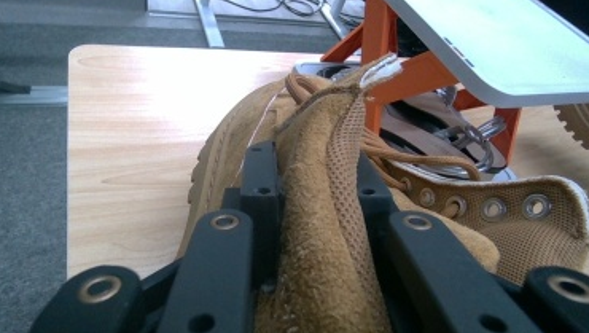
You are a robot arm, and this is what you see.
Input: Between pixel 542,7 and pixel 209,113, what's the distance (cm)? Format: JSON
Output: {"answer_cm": 40.8}
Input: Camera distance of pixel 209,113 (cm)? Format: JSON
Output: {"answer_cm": 38.6}
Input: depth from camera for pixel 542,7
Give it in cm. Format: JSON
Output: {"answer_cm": 42.0}
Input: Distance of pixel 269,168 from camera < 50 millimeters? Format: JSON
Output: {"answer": false}
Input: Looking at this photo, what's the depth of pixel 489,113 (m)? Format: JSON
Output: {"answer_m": 0.582}
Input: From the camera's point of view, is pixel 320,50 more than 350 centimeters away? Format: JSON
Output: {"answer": false}
